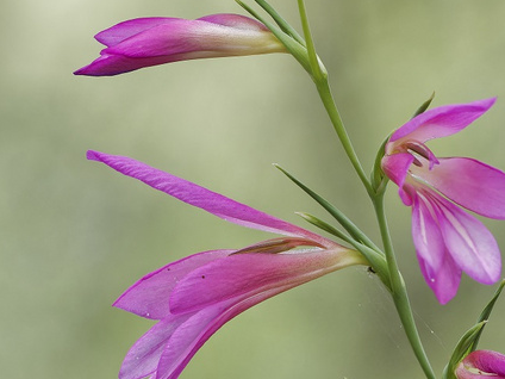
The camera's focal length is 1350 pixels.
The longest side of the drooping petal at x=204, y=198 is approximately 0.040 m.
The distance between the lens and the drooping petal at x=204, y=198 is 0.210 m.
